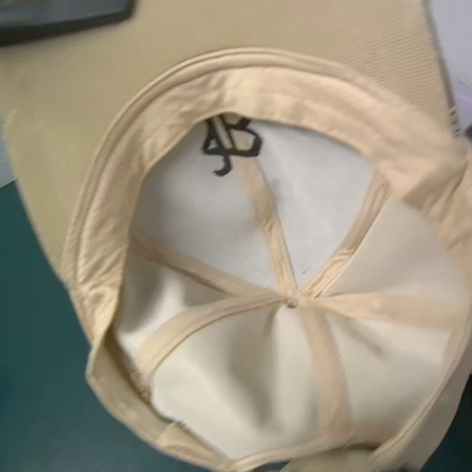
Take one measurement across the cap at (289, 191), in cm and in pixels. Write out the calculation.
True size ≈ 19.1 cm
Endpoints: (55, 269), (454, 137)
Size in the image = √((454 - 55)² + (269 - 137)²) = 420 px
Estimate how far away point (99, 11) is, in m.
0.17
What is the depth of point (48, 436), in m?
0.38
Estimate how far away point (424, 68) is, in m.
0.15
